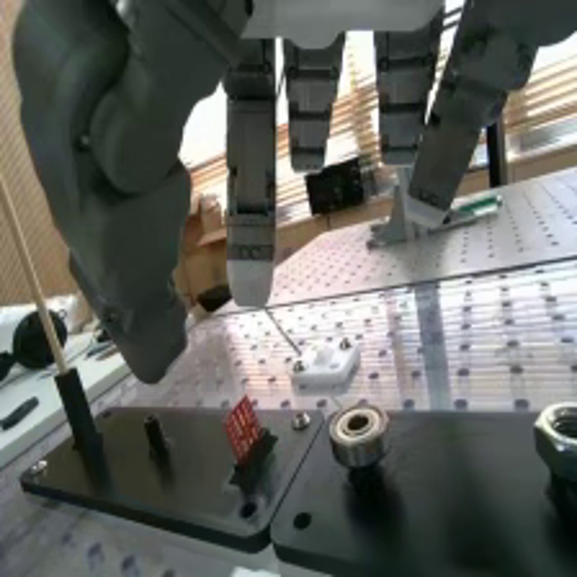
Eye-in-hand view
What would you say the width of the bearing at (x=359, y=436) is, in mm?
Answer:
20 mm
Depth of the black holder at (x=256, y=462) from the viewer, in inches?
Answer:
6.6 in
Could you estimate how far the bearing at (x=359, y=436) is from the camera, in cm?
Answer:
13.6 cm
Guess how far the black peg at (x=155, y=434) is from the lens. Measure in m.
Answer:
0.204 m
